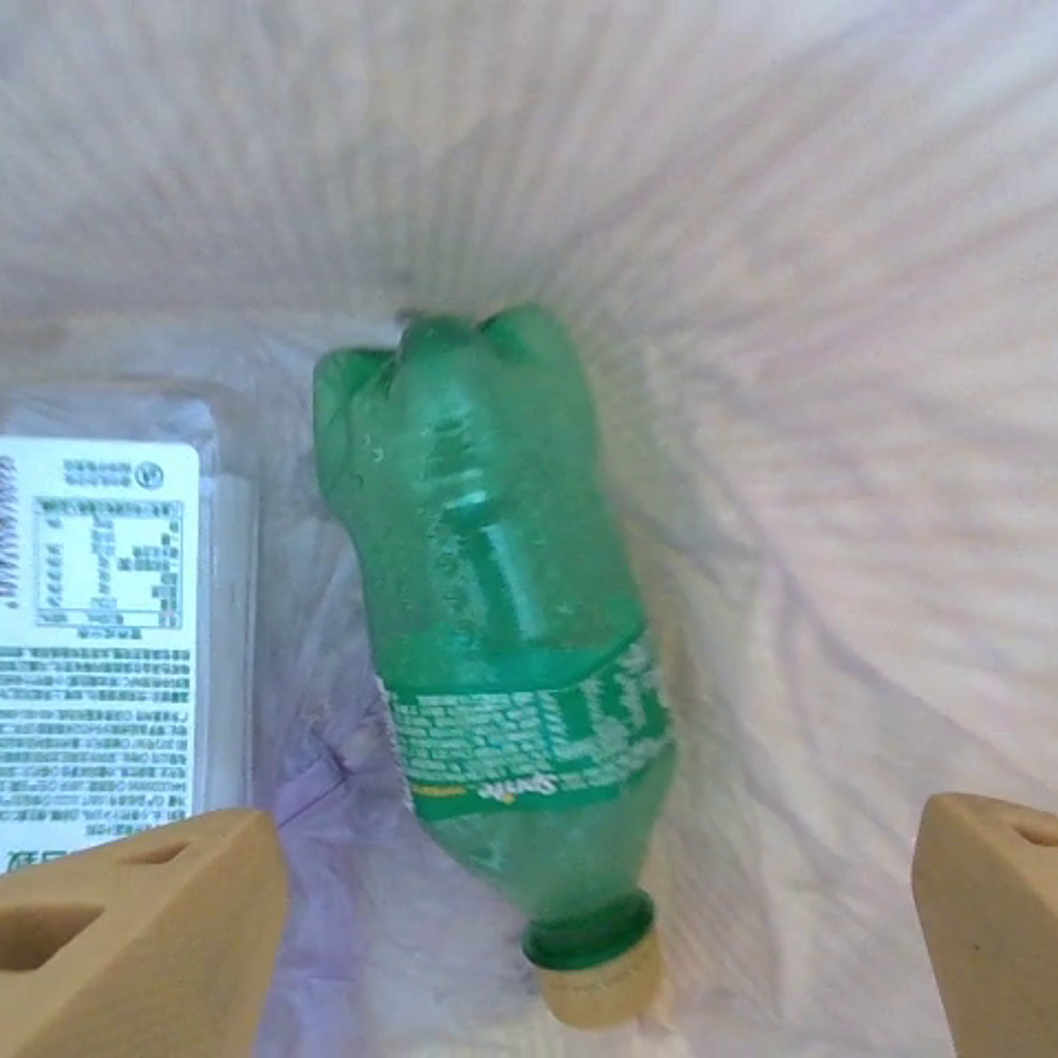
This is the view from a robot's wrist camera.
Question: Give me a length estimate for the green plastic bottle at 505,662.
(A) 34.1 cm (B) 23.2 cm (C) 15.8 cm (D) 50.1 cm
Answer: C

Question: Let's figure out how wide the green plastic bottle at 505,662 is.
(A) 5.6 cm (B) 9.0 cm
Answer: A

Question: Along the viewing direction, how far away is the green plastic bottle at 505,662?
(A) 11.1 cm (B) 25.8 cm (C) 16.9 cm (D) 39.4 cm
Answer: C

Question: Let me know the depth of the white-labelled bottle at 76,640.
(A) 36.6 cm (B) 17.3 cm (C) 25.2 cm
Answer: B

